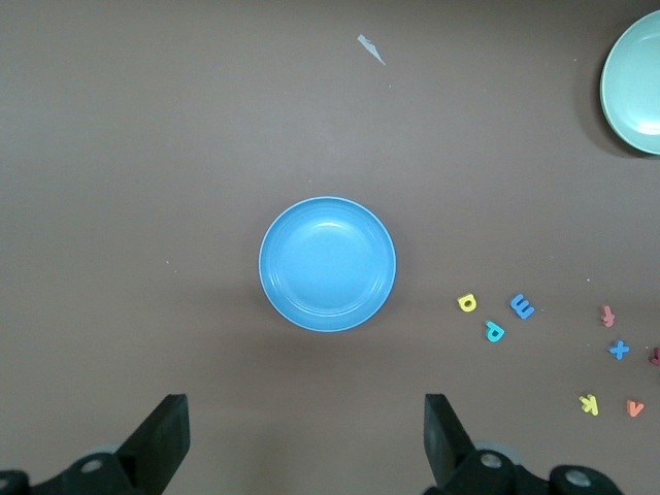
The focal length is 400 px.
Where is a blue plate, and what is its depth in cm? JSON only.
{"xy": [326, 257], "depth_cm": 59.7}
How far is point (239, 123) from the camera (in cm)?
57.4
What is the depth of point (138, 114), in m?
0.57
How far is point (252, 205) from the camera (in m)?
0.59
